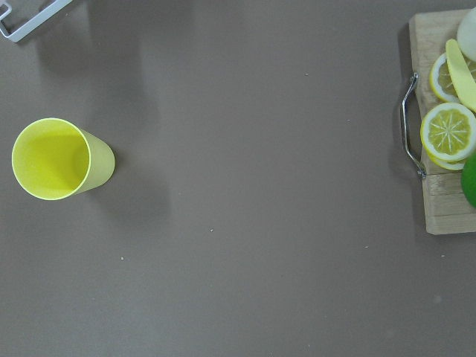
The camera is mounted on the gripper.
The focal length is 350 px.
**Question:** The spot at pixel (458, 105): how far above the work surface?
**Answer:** 1.3 inches

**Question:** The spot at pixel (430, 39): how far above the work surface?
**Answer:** 0.6 inches

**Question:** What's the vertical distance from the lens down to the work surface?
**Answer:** 15.5 inches

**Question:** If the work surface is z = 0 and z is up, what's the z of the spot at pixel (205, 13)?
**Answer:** 0.0 inches

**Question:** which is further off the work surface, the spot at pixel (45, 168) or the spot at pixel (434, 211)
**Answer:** the spot at pixel (45, 168)

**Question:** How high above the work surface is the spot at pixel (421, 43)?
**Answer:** 0.6 inches

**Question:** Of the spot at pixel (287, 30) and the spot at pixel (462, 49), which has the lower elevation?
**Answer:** the spot at pixel (287, 30)

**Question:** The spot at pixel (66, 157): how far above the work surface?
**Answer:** 0.6 inches

